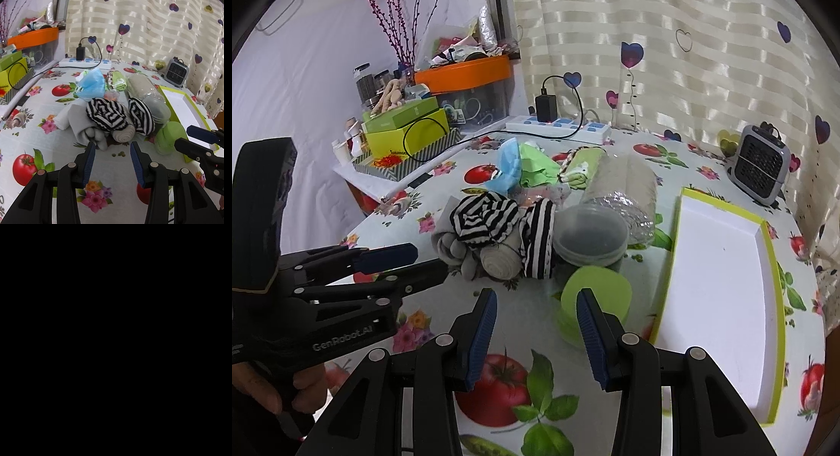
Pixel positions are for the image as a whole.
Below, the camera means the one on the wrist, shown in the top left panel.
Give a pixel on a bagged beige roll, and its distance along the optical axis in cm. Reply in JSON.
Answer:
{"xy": [139, 86], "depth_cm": 24.6}

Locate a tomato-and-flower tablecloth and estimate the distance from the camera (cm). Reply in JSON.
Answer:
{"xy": [31, 106], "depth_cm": 21.4}

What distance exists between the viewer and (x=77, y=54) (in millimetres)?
389

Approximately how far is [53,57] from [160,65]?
0.601 m

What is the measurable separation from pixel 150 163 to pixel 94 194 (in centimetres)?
10.4

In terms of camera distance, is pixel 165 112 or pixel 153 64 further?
pixel 153 64

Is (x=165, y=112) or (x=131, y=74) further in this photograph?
(x=131, y=74)

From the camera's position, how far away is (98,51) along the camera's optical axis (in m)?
0.474

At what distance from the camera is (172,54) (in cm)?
45.3

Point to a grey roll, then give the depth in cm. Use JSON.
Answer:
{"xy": [124, 135], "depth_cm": 16.1}

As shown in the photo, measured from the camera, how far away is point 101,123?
5.71 inches

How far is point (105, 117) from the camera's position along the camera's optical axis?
15.0 centimetres

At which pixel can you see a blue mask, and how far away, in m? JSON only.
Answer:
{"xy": [93, 83], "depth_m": 0.222}

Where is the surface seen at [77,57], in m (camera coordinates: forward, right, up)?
(0.398, -0.147, 0.236)

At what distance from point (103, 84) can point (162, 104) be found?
13.0cm

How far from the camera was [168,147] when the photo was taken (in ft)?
0.516

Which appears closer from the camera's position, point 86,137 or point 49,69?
point 86,137

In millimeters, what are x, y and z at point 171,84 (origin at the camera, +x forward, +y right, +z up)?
(454, 293, 141)

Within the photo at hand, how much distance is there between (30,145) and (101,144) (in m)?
0.138

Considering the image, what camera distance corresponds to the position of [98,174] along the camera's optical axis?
141 mm

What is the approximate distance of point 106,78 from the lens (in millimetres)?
361
